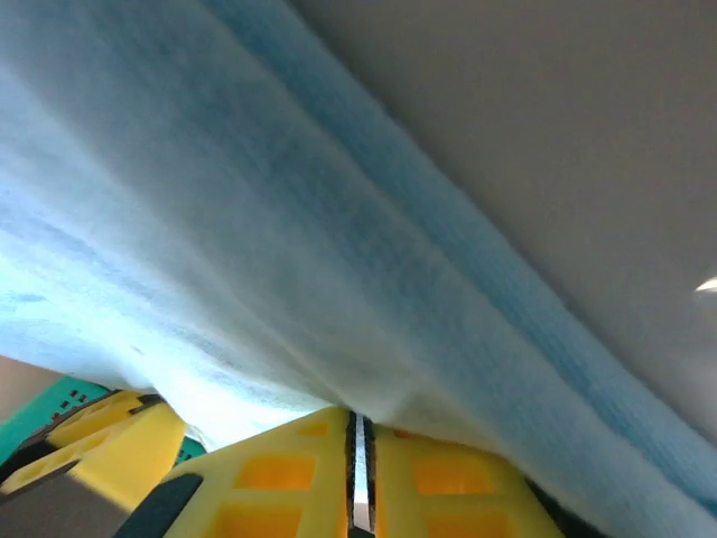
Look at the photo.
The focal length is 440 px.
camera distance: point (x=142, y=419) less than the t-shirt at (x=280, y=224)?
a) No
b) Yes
a
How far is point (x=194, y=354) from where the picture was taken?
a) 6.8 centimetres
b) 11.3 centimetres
b
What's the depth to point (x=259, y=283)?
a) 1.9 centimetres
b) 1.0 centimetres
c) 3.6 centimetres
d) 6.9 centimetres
d
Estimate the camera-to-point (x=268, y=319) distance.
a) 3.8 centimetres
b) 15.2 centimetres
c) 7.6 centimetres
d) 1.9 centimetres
c
